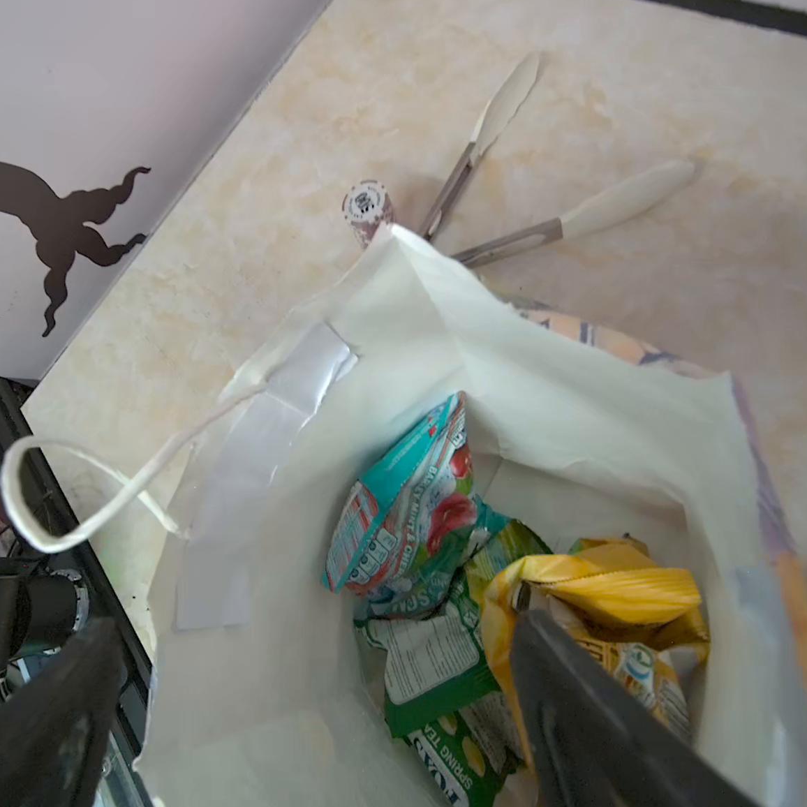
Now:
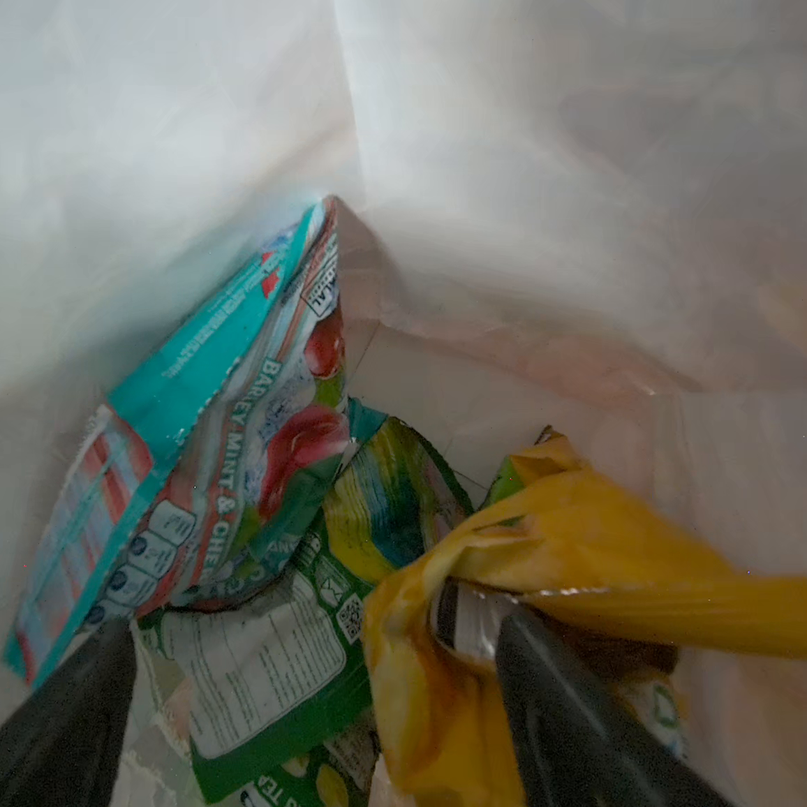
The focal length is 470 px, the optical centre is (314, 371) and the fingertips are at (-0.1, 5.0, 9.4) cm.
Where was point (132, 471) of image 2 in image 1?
[370, 512]
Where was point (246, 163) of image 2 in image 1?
[422, 379]
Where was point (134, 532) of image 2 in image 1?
[372, 538]
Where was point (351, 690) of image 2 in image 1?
[480, 676]
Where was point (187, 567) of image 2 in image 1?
[392, 564]
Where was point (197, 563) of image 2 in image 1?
[396, 563]
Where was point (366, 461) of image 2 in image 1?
[495, 545]
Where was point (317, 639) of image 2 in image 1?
[461, 644]
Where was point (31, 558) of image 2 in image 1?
[328, 545]
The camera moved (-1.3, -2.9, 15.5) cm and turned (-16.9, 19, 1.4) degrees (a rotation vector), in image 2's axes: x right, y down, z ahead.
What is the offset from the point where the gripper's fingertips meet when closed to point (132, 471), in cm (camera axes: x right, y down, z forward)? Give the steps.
Same point in image 1: (370, 512)
Lens distortion: small, but non-square pixels can throw off triangulation
Estimated depth ≈ 11.6 cm
Right of the camera ≈ -4.5 cm
Down from the camera ≈ 2.3 cm
Offset = (right, down, depth) - fingertips = (-4.5, 2.3, 11.6) - (-0.1, 5.0, 9.4) = (-4.4, -2.7, 2.2) cm
If I closed now, would that point be between the fingertips? no
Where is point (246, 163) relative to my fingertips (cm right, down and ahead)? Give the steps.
Same point in image 1: (422, 379)
Lens distortion: small, but non-square pixels can throw off triangulation
Estimated depth ≈ 10.0 cm
Right of the camera ≈ -1.4 cm
Down from the camera ≈ -4.1 cm
Offset = (right, down, depth) - fingertips = (-1.4, -4.1, 10.0) - (-0.1, 5.0, 9.4) = (-1.3, -9.1, 0.6) cm
If I closed now, would that point be between the fingertips? no
